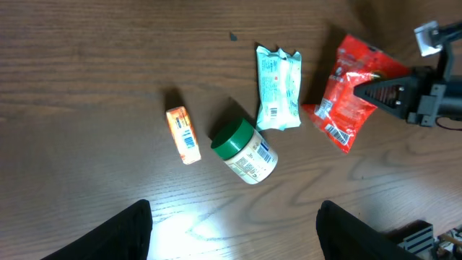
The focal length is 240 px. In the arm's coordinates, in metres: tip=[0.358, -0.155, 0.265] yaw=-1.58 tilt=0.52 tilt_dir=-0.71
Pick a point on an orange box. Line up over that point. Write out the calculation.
Orange box: pixel (183, 133)
Where the gripper would land: (167, 141)
Gap right in the picture ≈ 0.015 m
Gap up in the picture ≈ 0.015 m
Picture right, in the arm's axes = (cos(yaw), sin(yaw)) = (cos(-1.58), sin(-1.58)) = (-0.009, -1.000)
Picture up, in the arm's axes = (-sin(yaw), cos(yaw)) = (1.000, -0.009)
Move = gap right * picture right + gap up * picture up = 0.015 * (-0.009, -1.000) + 0.015 * (1.000, -0.009) = (0.015, -0.015) m
Target = tip + move = (0.358, -0.155) + (0.015, -0.015) = (0.373, -0.170) m
Length of the move = sqrt(0.015^2 + (-0.015)^2) = 0.021 m
Lined up to begin with (within 0.02 m)? 0.021 >= 0.02, so no
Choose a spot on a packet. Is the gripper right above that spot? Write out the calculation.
Packet: pixel (279, 65)
Where the gripper would land: (167, 141)
Gap right in the picture ≈ 0.170 m
Gap up in the picture ≈ 0.121 m
Picture right, in the arm's axes = (cos(yaw), sin(yaw)) = (cos(-1.58), sin(-1.58)) = (-0.009, -1.000)
Picture up, in the arm's axes = (-sin(yaw), cos(yaw)) = (1.000, -0.009)
Move = gap right * picture right + gap up * picture up = 0.170 * (-0.009, -1.000) + 0.121 * (1.000, -0.009) = (0.119, -0.171) m
Target = tip + move = (0.358, -0.155) + (0.119, -0.171) = (0.477, -0.326) m
Length of the move = sqrt(0.119^2 + (-0.171)^2) = 0.208 m
Lined up (within 0.02 m)? 0.208 >= 0.02, so no
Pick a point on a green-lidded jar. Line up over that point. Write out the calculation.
Green-lidded jar: pixel (240, 145)
Where the gripper would land: (167, 141)
Gap right in the picture ≈ 0.088 m
Gap up in the picture ≈ -0.001 m
Picture right, in the arm's axes = (cos(yaw), sin(yaw)) = (cos(-1.58), sin(-1.58)) = (-0.009, -1.000)
Picture up, in the arm's axes = (-sin(yaw), cos(yaw)) = (1.000, -0.009)
Move = gap right * picture right + gap up * picture up = 0.088 * (-0.009, -1.000) + (-0.001) * (1.000, -0.009) = (-0.002, -0.088) m
Target = tip + move = (0.358, -0.155) + (-0.002, -0.088) = (0.356, -0.243) m
Length of the move = sqrt((-0.002)^2 + (-0.088)^2) = 0.088 m
Lined up to begin with (within 0.02 m)? 0.088 >= 0.02, so no
